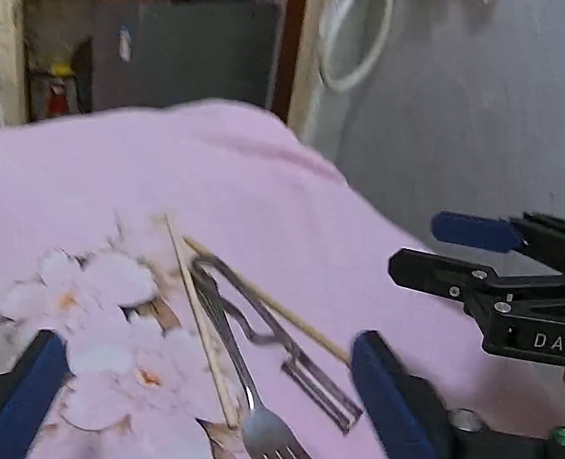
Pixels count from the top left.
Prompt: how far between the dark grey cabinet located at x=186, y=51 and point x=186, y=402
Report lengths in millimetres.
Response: 1157

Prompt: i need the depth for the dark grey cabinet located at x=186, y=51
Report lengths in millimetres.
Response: 1124

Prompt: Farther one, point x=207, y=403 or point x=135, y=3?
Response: point x=135, y=3

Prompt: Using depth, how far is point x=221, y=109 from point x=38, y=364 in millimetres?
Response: 447

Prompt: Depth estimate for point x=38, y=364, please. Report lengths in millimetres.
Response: 83

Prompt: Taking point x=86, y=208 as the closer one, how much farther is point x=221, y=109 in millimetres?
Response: 195

